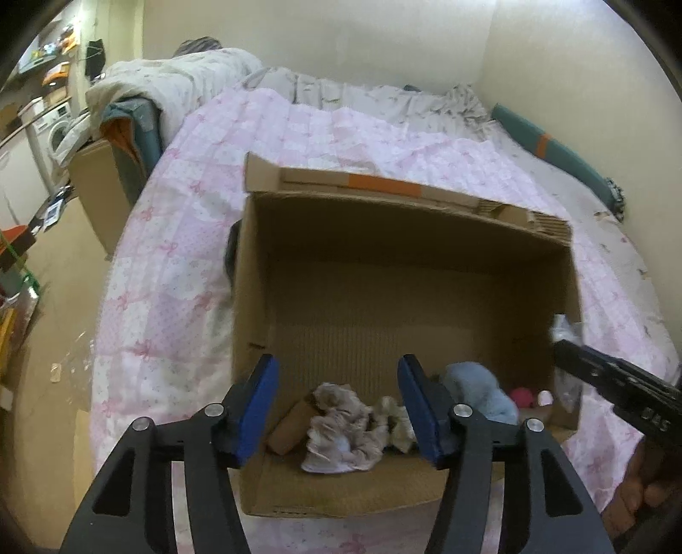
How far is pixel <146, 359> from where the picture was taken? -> About 20.1 cm.
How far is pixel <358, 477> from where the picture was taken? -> About 14.8 cm.
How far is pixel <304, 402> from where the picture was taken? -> About 20.1 cm.
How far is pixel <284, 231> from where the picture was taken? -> About 17.6 cm.
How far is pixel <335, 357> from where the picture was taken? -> About 22.0 cm.
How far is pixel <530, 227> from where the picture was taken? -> About 22.7 cm.
